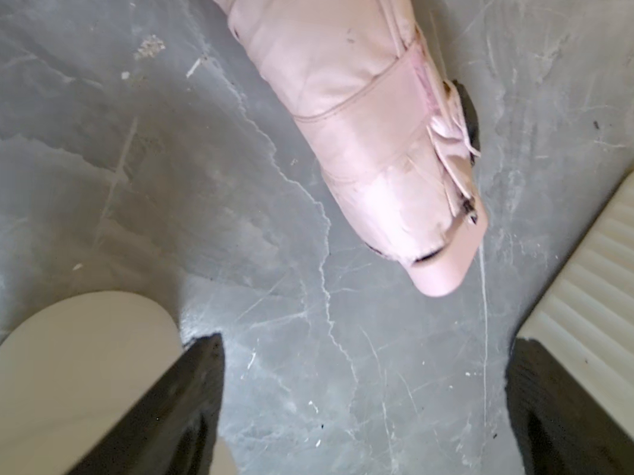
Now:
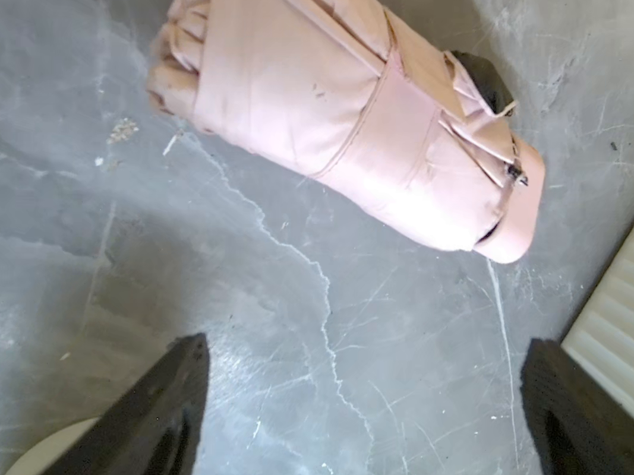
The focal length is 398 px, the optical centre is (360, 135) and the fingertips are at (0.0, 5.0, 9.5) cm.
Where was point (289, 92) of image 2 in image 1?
[326, 23]
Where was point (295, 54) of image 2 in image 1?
out of view
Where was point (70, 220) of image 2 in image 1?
[92, 130]
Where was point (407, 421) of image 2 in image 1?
[390, 369]
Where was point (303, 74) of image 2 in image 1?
[345, 15]
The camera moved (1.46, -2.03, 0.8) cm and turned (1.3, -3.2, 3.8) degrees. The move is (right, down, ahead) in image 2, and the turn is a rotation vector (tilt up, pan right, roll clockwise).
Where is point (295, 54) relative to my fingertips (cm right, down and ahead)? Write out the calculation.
In image 1: out of view, so can't triangulate
Depth ≈ 11.3 cm
Right of the camera = (x - centre x) * depth / focal length = (295 - 360) * 11.3 / 398 = -1.8 cm
Down from the camera = (y - centre y) * depth / focal length = (54 - 135) * 11.3 / 398 = -2.3 cm
From the fingertips = (right, down, depth) - fingertips = (-1.8, -2.3, 11.3) - (0.0, 5.0, 9.5) = (-1.8, -7.3, 1.8) cm
Between the fingers? no
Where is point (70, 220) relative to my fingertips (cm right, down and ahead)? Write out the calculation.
In image 1: (92, 130)
Lens distortion: small, but non-square pixels can throw off triangulation
Depth ≈ 14.0 cm
Right of the camera ≈ -10.2 cm
Down from the camera ≈ 2.8 cm
From the fingertips = (right, down, depth) - fingertips = (-10.2, 2.8, 14.0) - (0.0, 5.0, 9.5) = (-10.2, -2.2, 4.5) cm
Between the fingers? no
